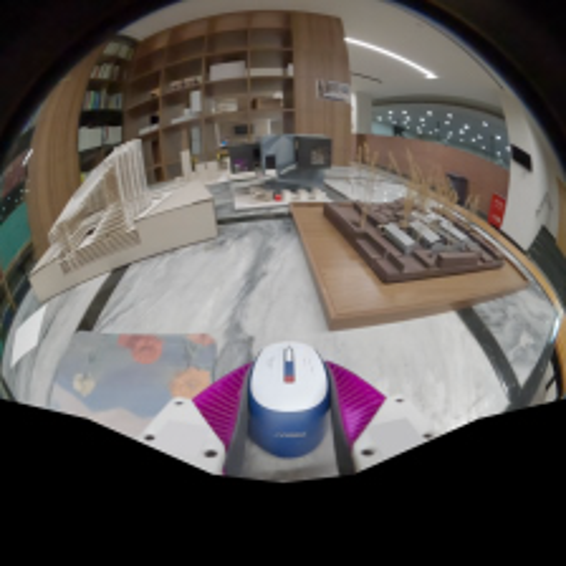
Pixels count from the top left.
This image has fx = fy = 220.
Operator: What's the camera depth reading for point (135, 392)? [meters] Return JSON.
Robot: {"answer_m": 0.166}
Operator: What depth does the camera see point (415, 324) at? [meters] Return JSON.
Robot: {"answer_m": 0.240}
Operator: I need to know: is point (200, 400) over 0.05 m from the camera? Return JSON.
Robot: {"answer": true}
